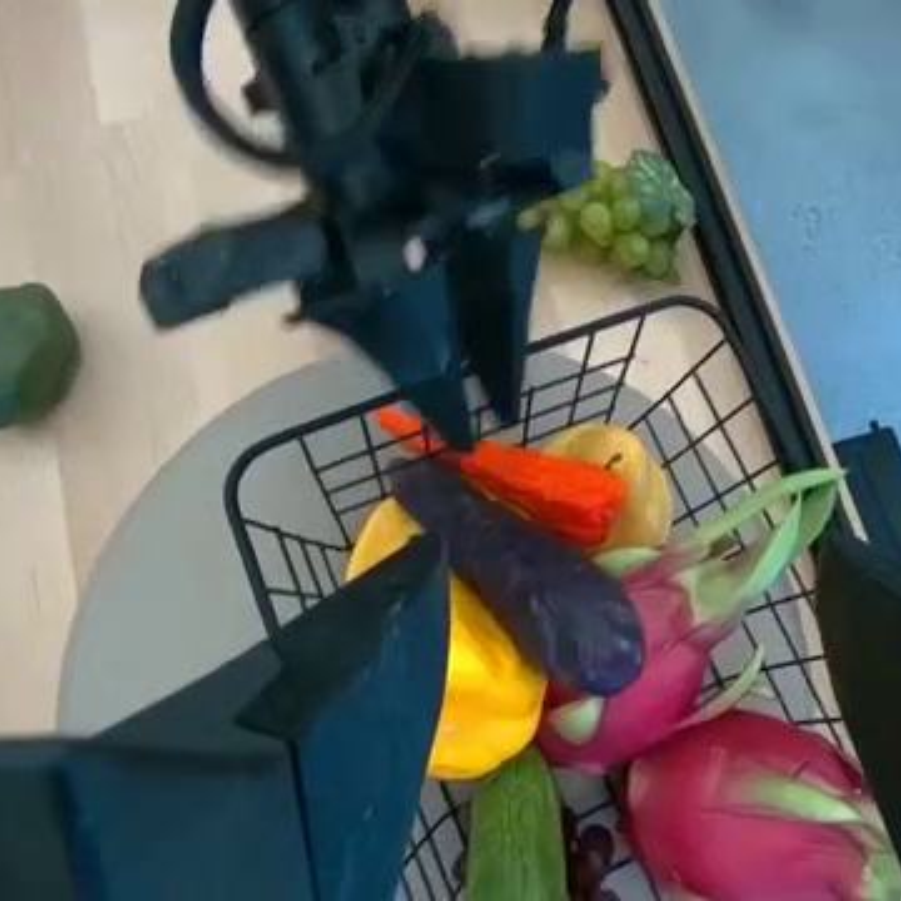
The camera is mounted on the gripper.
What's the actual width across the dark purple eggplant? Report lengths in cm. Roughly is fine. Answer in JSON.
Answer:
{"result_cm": 4}
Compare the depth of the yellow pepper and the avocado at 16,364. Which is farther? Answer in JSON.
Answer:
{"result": "avocado"}
